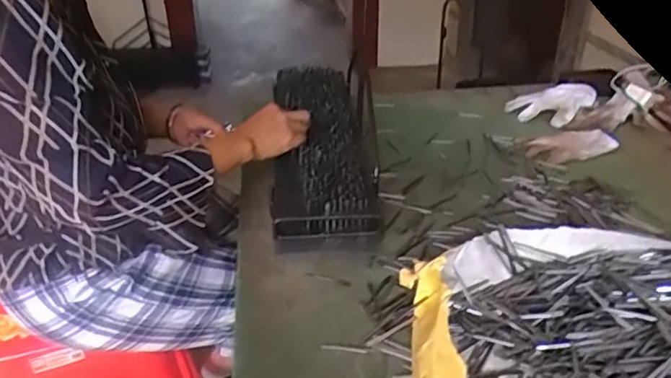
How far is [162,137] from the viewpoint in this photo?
37.07 inches

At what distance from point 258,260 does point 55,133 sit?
305mm

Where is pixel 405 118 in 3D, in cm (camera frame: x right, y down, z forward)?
(14.2, -14.2, 114.1)

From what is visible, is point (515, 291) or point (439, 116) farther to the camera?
point (439, 116)

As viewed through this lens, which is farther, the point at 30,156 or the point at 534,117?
the point at 534,117

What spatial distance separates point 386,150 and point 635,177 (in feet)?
1.418

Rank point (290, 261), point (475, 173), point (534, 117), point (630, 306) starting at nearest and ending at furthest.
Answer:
1. point (630, 306)
2. point (290, 261)
3. point (475, 173)
4. point (534, 117)

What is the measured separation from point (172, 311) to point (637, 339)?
0.613m

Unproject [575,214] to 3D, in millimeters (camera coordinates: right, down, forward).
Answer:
(373, 40, 881)

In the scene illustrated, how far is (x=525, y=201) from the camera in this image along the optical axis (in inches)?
35.66

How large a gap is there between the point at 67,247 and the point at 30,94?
9.69 inches

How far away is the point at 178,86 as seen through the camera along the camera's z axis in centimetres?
253.7

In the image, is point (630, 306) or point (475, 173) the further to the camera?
point (475, 173)

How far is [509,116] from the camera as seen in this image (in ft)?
3.876

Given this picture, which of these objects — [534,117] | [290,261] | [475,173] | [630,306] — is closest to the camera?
[630,306]

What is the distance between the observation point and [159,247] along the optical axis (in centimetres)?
84.5

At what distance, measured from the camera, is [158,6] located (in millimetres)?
2534

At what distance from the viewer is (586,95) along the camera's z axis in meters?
1.143

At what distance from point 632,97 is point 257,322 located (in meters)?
0.904

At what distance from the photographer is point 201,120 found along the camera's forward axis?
94.1 centimetres

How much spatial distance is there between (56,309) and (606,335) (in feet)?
2.305

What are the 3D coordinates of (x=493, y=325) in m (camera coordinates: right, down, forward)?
(0.181, 0.157, 0.650)

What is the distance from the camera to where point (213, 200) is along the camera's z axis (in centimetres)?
101.8
